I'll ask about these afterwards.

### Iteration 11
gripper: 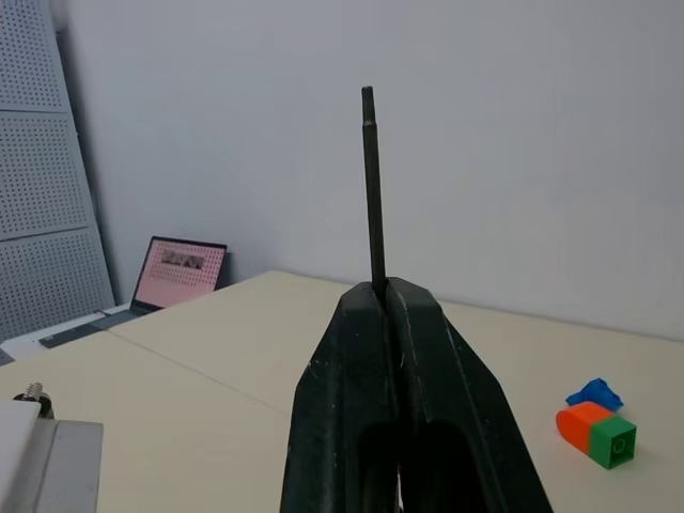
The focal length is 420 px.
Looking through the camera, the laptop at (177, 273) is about 1041mm away.
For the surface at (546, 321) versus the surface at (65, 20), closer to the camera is the surface at (546, 321).
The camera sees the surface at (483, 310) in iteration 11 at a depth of 649mm.

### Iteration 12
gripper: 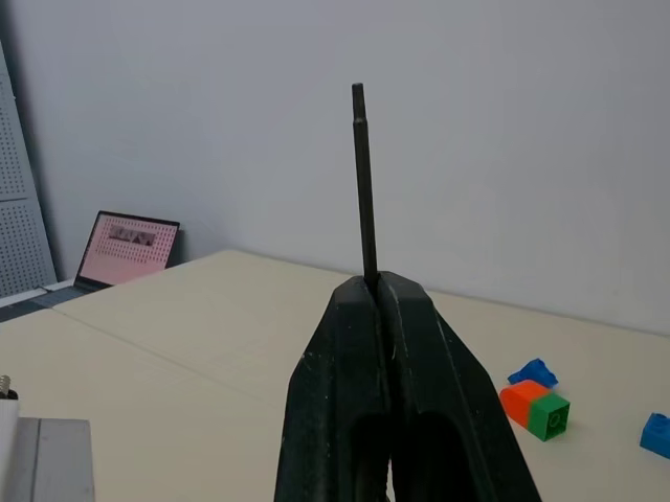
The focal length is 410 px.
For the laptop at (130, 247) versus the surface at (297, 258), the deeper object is the laptop at (130, 247).
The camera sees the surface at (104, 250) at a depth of 1032mm.
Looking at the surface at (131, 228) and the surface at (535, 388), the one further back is the surface at (131, 228).
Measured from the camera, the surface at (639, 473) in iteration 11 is 325mm away.
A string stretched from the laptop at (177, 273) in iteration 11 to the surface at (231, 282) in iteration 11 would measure 151mm.
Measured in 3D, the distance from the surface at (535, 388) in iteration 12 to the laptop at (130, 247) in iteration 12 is 921mm.
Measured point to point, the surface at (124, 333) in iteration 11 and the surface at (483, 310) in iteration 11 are 567mm apart.
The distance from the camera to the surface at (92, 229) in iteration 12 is 1069mm.
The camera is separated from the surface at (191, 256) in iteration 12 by 964mm.
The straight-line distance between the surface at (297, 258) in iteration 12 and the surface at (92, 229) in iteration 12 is 618mm.
